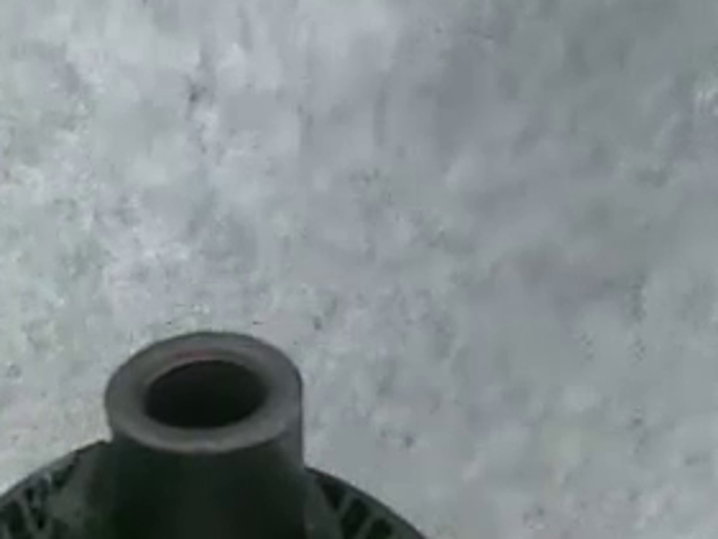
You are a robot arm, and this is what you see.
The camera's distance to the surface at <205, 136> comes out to 0.266 m.
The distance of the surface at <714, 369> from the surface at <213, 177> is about 0.127 m.
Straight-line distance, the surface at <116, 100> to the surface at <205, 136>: 0.022 m.
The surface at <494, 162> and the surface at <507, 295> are 0.031 m apart.
